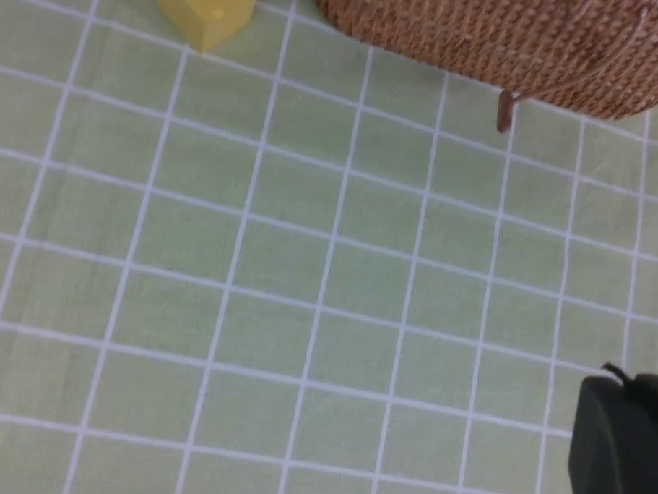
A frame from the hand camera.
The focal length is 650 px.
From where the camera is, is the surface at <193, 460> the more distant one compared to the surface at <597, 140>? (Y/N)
N

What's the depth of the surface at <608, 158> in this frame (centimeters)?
39.4 centimeters

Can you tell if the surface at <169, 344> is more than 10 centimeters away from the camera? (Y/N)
Y

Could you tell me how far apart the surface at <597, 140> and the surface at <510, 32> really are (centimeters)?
11.2 centimeters

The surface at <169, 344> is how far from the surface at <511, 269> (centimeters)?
18.8 centimeters

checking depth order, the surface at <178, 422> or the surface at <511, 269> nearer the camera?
The surface at <178, 422>

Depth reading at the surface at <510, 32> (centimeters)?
32.2 centimeters

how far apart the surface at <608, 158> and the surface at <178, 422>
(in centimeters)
29.0 centimeters

